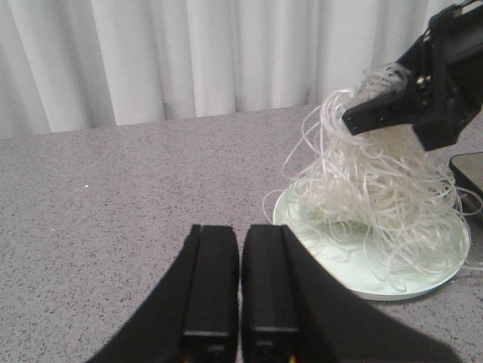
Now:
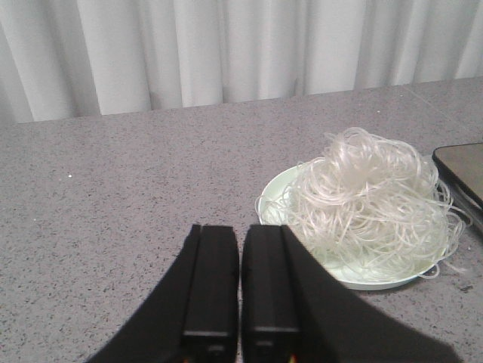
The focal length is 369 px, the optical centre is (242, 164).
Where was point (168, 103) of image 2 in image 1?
[182, 113]
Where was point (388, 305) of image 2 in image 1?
[407, 315]
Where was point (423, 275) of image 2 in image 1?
[441, 285]
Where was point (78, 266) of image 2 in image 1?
[96, 276]
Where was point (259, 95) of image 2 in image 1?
[271, 104]
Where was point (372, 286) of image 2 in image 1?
[390, 297]
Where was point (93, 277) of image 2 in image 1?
[110, 287]
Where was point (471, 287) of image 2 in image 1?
out of view
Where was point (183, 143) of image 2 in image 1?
[197, 152]
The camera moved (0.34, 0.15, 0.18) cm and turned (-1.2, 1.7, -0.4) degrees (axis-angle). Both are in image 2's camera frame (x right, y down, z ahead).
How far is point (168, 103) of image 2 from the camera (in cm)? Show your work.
Same point in image 1: (182, 113)
Lens distortion: small
Without the rotation = (182, 113) rotated by (1.2, -1.7, 0.4) degrees = (171, 104)
Disparity in x = 171 - 168 = 3 px, too small to triangulate
Depth by eye: about 67.5 cm
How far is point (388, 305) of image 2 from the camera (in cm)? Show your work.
Same point in image 1: (407, 315)
Lens distortion: small
Without the rotation = (407, 315) rotated by (1.2, -1.7, 0.4) degrees = (392, 305)
Disparity in x = 392 - 388 = 4 px, too small to triangulate
Depth by eye: about 30.8 cm
